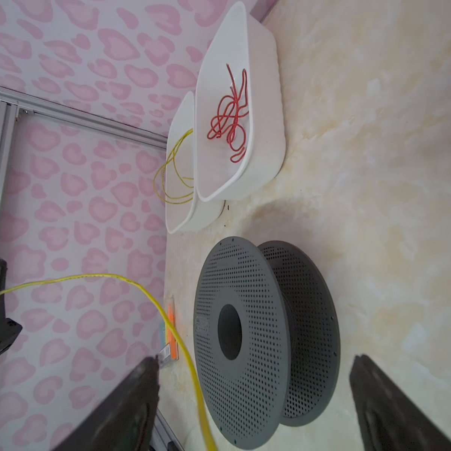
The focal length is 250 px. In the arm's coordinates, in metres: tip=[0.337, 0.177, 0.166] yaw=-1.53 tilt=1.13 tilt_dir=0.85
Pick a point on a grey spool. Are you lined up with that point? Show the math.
Grey spool: pixel (246, 320)
Spot straight below the gripper: (434, 329)
Offset right in the picture ≈ -0.139 m
Offset up in the picture ≈ -0.003 m
Picture right, in the arm's axes = (cos(yaw), sin(yaw)) = (cos(-1.53), sin(-1.53)) = (0.041, -0.999)
Picture up, in the arm's axes = (-sin(yaw), cos(yaw)) = (0.999, 0.041)
Move = offset right × picture right + offset up × picture up = -0.139 × (0.041, -0.999) + (-0.003) × (0.999, 0.041) = (-0.009, 0.139) m
New position = tip + move = (0.337, 0.177) + (-0.009, 0.139) = (0.328, 0.316) m
Length of the move = √((-0.009)² + 0.139²) = 0.139 m
Lined up (within 0.02 m)? 0.139 ≥ 0.02, so no
